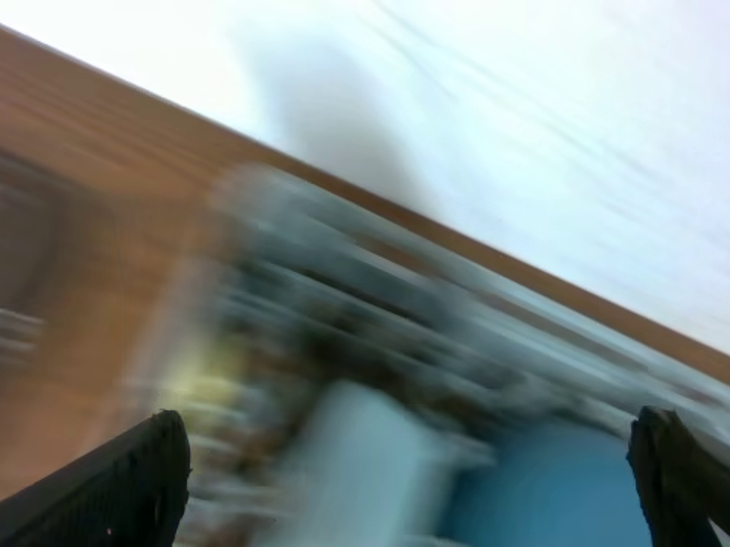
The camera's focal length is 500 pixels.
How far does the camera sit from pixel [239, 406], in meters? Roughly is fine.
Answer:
It's 0.32 meters away.
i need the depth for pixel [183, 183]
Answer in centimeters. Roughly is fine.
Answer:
It's 38 centimeters away.
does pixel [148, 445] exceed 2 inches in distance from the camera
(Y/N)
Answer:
Y
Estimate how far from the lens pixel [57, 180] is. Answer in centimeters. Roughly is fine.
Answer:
The depth is 35 centimeters.
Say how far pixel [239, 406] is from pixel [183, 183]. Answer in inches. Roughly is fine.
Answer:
I get 7 inches.
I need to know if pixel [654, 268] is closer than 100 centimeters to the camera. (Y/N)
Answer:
Y
